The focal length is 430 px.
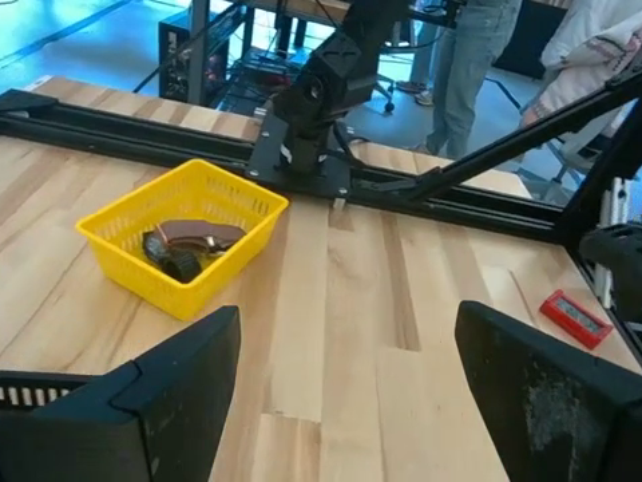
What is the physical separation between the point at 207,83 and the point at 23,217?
1.865m

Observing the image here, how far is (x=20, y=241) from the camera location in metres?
0.382

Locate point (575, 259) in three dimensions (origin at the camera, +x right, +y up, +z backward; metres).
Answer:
(0.324, -0.023, -0.552)

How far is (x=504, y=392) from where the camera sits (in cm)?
8.5

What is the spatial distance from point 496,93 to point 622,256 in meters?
4.002

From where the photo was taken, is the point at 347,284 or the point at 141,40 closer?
the point at 347,284

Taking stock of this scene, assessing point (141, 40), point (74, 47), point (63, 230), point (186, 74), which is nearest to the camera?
point (63, 230)

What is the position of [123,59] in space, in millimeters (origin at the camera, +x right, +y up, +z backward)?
(-1331, 1223, -2896)

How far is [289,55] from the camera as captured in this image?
2.963 metres

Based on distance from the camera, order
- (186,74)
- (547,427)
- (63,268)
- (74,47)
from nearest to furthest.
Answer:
1. (547,427)
2. (63,268)
3. (186,74)
4. (74,47)

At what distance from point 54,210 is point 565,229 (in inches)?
23.38

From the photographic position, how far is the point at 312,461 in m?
0.287

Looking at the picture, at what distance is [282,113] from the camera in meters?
0.489

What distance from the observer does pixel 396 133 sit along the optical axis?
2.796 m

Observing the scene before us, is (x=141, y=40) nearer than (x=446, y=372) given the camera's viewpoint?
No

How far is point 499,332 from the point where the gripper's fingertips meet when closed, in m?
0.035

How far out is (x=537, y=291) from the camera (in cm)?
48.6

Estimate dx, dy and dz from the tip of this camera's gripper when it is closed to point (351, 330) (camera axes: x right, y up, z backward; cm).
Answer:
(1.8, -5.9, -27.5)

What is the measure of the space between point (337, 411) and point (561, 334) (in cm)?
26.2

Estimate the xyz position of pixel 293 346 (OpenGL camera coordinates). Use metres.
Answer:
(-0.023, -0.087, -0.357)

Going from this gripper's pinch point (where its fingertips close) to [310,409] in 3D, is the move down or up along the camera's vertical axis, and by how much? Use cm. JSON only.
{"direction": "down", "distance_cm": 10.3}

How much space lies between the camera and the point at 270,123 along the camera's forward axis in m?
0.608

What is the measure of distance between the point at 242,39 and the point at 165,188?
2.659 meters

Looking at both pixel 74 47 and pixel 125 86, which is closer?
pixel 125 86

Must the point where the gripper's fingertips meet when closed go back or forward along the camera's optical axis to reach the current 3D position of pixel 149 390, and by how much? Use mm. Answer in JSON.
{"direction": "back", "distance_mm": 47}

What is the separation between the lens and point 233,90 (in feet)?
8.056

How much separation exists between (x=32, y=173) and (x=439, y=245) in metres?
0.460
